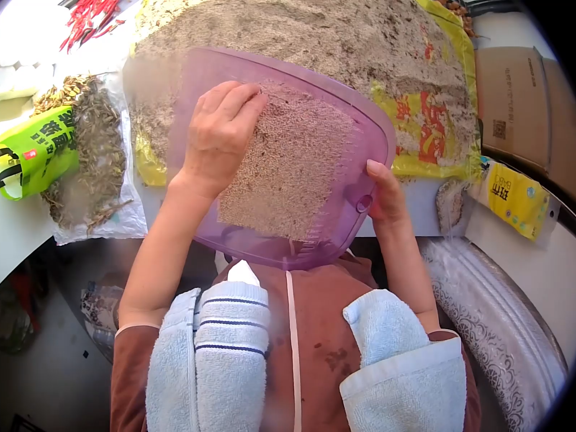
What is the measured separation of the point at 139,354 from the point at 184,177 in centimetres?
20.2

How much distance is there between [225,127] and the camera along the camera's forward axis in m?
0.189

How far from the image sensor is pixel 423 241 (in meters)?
0.702

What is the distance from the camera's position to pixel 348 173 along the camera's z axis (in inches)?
11.13

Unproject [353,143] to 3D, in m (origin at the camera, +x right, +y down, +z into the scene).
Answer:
(0.086, -0.094, 0.268)

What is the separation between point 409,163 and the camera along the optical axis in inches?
20.45

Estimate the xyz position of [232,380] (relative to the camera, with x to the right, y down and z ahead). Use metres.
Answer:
(-0.035, 0.114, 0.119)

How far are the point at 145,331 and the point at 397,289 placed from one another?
34.8cm

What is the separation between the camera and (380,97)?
451 mm

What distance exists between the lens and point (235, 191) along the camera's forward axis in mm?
299

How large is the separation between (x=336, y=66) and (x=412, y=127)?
0.829 ft

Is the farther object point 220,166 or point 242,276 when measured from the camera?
point 242,276

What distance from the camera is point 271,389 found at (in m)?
0.131

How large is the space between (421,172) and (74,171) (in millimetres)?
980

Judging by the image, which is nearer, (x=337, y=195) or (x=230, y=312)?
(x=230, y=312)

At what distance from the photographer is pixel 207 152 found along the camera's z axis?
196 mm

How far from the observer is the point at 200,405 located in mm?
102

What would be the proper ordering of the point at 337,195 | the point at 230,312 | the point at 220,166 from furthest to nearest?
the point at 337,195
the point at 220,166
the point at 230,312

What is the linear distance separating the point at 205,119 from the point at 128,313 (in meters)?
0.252

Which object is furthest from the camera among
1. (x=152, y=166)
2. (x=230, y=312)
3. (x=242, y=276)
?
(x=152, y=166)

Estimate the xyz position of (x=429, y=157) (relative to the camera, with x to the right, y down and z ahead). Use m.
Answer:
(0.404, -0.167, 0.520)

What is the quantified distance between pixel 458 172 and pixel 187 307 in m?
0.767

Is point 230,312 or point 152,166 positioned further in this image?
point 152,166
